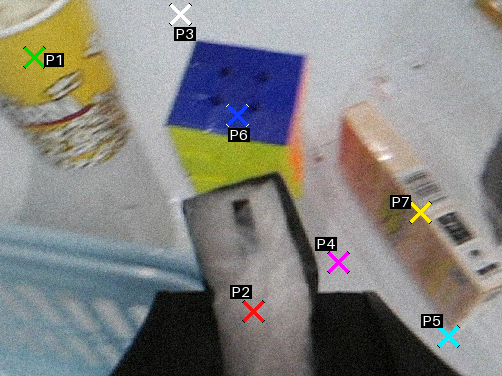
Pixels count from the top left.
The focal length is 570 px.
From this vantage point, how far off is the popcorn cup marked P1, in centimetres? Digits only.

35.7

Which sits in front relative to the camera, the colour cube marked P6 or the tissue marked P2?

tissue

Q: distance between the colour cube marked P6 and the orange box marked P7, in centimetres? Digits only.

14.0

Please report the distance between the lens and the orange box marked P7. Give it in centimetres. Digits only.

35.7

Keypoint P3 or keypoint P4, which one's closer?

keypoint P4

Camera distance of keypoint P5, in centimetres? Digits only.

40.4

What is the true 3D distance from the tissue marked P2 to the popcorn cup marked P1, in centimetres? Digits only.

30.6

